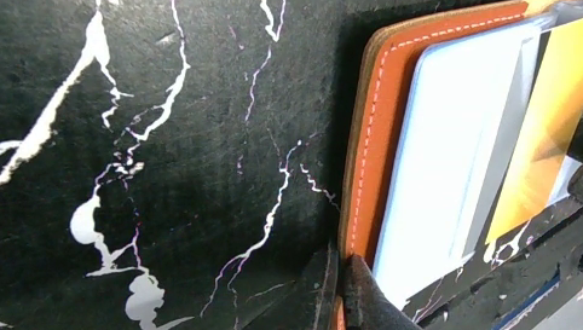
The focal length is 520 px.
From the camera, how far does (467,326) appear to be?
0.283 meters

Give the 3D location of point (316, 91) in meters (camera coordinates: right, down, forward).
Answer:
(0.006, -0.016, 0.113)

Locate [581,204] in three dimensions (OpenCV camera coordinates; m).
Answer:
(0.177, 0.024, 0.301)

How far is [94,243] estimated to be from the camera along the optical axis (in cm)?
9.8

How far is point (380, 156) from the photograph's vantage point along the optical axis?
0.126 metres

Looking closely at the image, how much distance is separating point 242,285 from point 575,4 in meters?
0.125

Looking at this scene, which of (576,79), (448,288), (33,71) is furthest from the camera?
(448,288)

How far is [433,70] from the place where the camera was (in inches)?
4.66

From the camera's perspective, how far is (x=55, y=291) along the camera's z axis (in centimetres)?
9.8

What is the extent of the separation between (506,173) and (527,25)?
0.052 meters

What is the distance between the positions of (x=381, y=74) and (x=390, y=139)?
0.019m

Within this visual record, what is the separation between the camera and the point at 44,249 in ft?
0.303

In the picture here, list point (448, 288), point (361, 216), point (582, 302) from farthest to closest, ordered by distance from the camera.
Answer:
point (582, 302)
point (448, 288)
point (361, 216)

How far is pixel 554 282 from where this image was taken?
35.8 centimetres

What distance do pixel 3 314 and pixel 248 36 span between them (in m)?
0.065

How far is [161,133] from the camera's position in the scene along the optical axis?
0.095m

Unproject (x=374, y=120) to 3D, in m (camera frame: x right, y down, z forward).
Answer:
(0.019, -0.010, 0.118)

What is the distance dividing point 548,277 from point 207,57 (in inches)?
13.42

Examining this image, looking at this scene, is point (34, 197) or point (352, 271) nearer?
point (34, 197)

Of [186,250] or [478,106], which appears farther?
[478,106]

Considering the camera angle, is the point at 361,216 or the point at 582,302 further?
the point at 582,302

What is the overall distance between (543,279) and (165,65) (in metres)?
0.339

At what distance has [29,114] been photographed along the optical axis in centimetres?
8.0
